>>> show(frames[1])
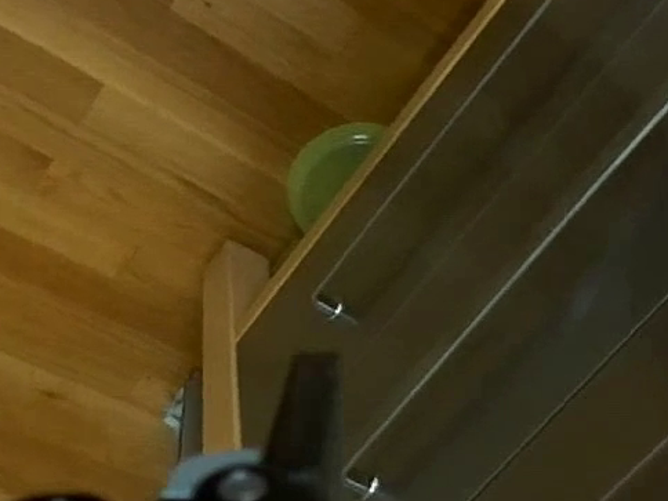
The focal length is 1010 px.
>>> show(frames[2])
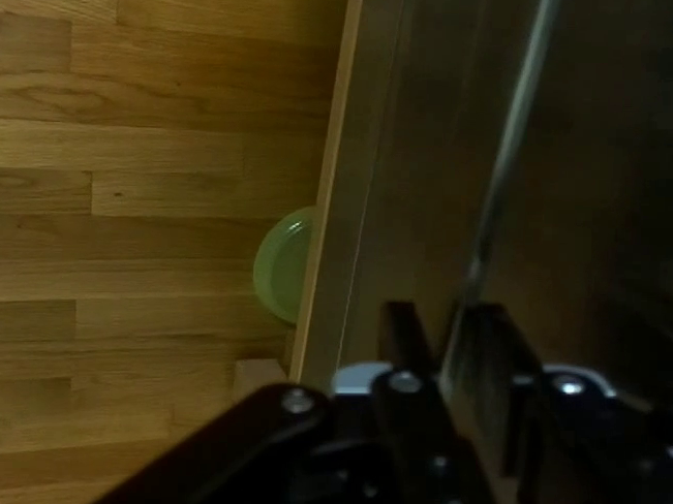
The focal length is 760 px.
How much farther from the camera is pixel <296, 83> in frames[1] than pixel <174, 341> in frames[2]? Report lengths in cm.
16.9 cm

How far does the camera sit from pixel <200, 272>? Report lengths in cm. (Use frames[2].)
100.6 cm

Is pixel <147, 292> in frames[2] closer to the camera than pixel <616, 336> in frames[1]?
No

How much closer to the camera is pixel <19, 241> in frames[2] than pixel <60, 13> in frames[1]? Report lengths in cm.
23.0 cm

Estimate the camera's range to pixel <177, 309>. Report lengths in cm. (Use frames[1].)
134.5 cm

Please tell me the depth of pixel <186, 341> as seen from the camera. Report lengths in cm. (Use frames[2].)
103.5 cm

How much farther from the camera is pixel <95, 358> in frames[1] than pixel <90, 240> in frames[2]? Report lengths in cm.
44.4 cm

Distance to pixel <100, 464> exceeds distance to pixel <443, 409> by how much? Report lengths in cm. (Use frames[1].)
77.0 cm

